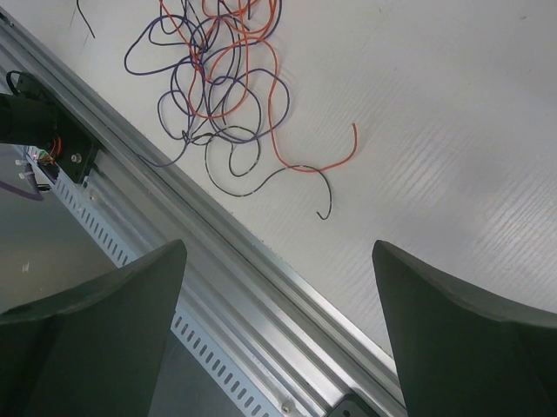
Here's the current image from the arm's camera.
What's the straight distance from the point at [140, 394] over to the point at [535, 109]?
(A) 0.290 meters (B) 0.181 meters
(A)
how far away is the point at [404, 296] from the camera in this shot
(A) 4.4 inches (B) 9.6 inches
(A)
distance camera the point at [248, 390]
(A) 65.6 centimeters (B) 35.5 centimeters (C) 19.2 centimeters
(B)
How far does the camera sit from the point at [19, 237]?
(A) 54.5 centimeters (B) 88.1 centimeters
(A)
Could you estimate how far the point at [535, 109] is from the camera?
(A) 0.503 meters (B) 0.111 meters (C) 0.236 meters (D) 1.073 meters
(C)
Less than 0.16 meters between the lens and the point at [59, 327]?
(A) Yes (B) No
(A)
